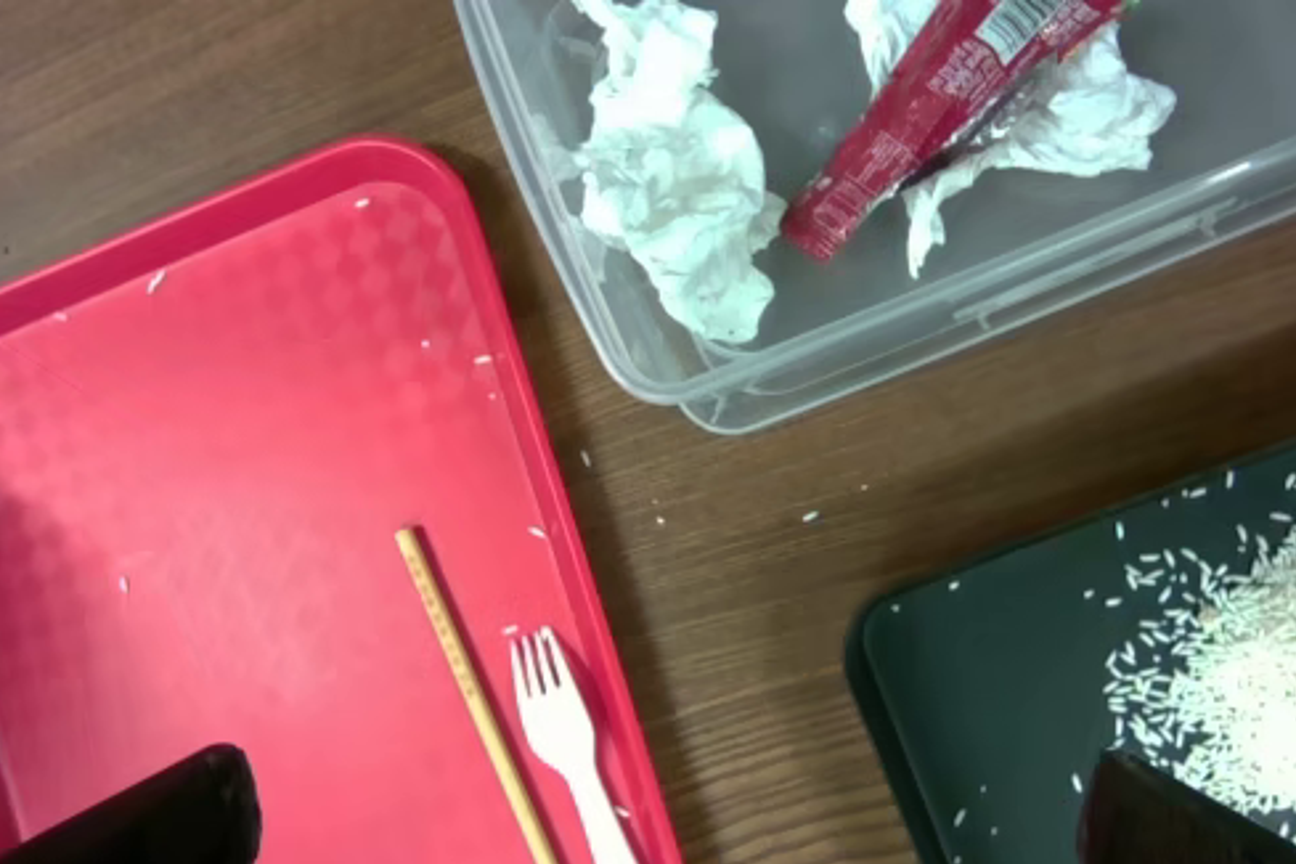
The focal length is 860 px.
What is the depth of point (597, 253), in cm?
31.2
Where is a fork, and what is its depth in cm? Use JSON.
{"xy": [584, 799], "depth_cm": 32.8}
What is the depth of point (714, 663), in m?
0.330
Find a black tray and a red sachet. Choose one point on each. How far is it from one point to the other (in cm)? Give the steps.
Black tray: pixel (995, 716), depth ≈ 31.3 cm
Red sachet: pixel (955, 94), depth ≈ 29.2 cm
Gap across the image ≈ 21.9 cm
Depth gap = 31.3 - 29.2 = 2.1 cm
Total distance = sqrt(gap across the image^2 + depth gap^2) = sqrt(21.9^2 + 2.1^2) = 22.0 cm
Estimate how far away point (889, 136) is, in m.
0.296
